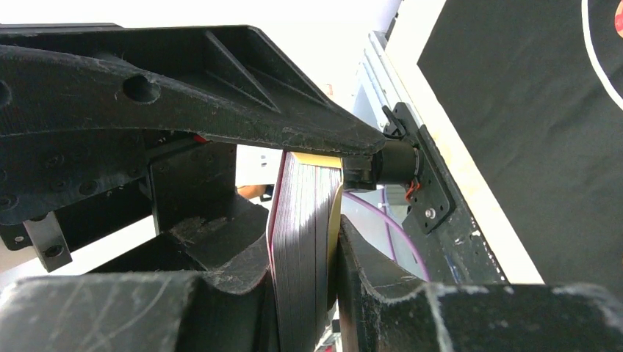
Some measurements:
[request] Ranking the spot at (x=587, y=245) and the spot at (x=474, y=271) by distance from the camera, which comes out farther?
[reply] The spot at (x=474, y=271).
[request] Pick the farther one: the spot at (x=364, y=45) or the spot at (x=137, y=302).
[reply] The spot at (x=364, y=45).
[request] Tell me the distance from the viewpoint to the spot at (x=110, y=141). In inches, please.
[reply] About 4.7 inches.
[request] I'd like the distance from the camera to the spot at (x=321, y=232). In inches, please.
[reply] About 3.8 inches.
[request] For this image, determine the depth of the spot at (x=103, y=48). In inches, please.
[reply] About 3.7 inches.
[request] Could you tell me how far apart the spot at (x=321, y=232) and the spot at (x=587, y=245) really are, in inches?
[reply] About 9.8 inches.
